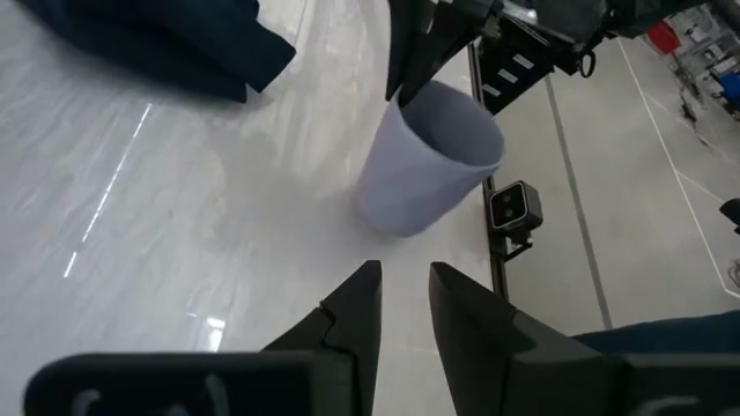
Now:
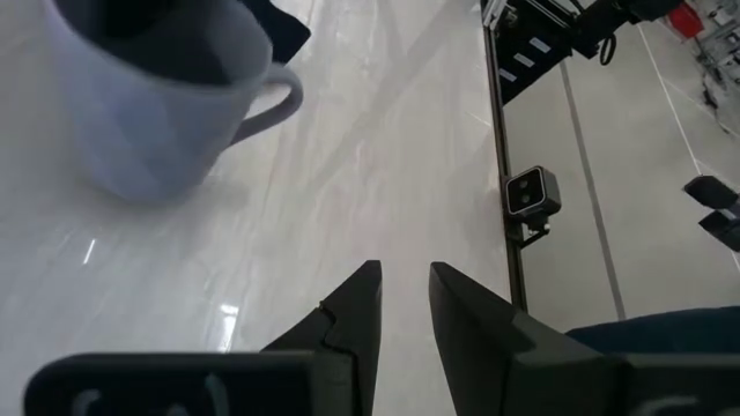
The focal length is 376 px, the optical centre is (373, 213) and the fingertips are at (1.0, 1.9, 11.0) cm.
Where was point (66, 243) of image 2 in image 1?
[47, 257]
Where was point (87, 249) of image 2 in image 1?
[67, 263]
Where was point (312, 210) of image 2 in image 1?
[299, 222]
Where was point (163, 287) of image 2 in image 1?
[148, 300]
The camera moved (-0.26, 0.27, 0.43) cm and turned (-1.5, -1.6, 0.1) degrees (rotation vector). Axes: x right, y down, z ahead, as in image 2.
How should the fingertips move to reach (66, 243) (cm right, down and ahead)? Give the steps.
Match in image 1: (47, 257)
Lens distortion: small
With the camera's turn undone = (47, 257) rotated by (1.5, 1.6, -0.1) degrees = (66, 247)
Shift in y = 247 - 243 = 4 px, too small to triangulate
Estimated depth ≈ 21.4 cm
Right of the camera ≈ -17.8 cm
Down from the camera ≈ 1.7 cm
From the fingertips = (right, down, depth) - fingertips = (-17.8, 1.7, 21.4) - (1.0, 1.9, 11.0) = (-18.8, -0.2, 10.4) cm
Between the fingers? no
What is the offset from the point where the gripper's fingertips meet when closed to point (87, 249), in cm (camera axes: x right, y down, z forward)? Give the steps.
Match in image 1: (67, 263)
Lens distortion: small
With the camera's turn undone = (67, 263) rotated by (1.5, 1.6, -0.1) degrees = (85, 253)
Shift in y = 253 - 249 = 4 px, too small to triangulate
Estimated depth ≈ 21.8 cm
Right of the camera ≈ -16.9 cm
Down from the camera ≈ 2.1 cm
From the fingertips = (right, down, depth) - fingertips = (-16.9, 2.1, 21.8) - (1.0, 1.9, 11.0) = (-17.9, 0.2, 10.8) cm
Between the fingers? no
